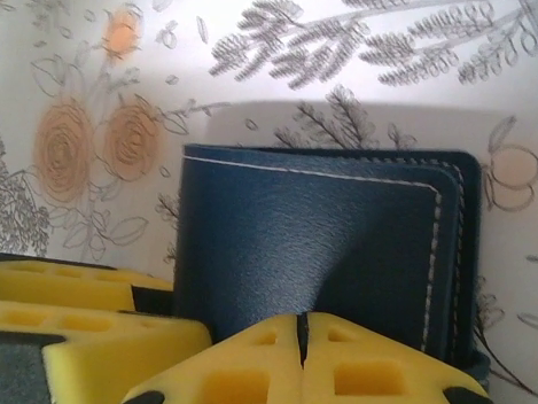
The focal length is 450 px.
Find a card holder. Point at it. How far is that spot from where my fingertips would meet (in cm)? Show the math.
Where the fingertips would meet: at (302, 338), depth ≈ 9.3 cm
Card holder: at (360, 237), depth ≈ 8.9 cm
Forward = object depth − fingertip depth = 8.9 − 9.3 = -0.4 cm
Right of the fingertips ≈ 1.1 cm
Down from the fingertips ≈ -2.2 cm
Total distance = √(forward² + right² + down²) = √((-0.4)² + 1.1² + (-2.2)²) = 2.5 cm
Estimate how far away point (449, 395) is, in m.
0.061
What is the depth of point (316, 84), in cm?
11.7
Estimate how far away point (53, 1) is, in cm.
18.2
